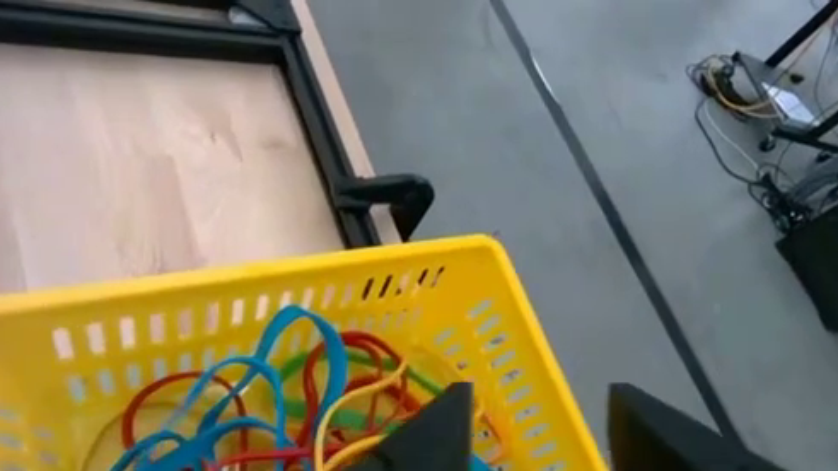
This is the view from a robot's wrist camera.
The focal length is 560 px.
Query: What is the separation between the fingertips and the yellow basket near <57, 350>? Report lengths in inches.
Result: 4.7 in
